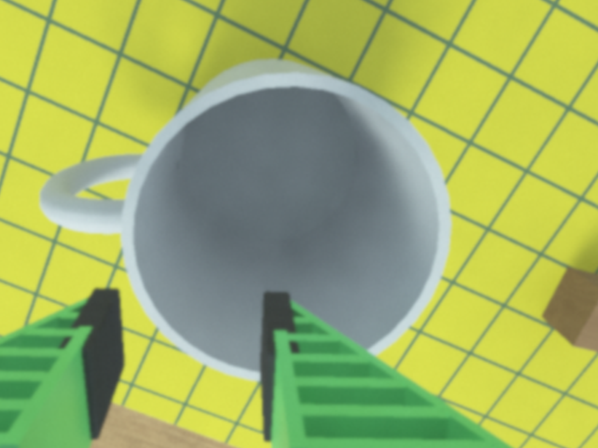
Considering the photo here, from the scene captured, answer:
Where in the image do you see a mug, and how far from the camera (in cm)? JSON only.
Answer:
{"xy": [271, 212], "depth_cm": 24.9}

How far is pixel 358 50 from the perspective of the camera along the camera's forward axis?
9.21 inches

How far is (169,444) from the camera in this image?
1.35m

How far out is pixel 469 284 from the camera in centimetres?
27.6

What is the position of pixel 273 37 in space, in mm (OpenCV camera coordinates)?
(-12, -79, 229)

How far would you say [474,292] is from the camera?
278 millimetres

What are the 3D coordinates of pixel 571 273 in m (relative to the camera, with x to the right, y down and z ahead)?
(0.134, 0.025, 0.273)

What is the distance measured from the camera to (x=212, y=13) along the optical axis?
223 millimetres

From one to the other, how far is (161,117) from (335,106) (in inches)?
3.06

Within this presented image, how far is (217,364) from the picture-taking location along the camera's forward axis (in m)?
0.15

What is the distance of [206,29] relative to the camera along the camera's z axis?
22.5cm

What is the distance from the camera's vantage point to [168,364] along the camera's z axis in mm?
275
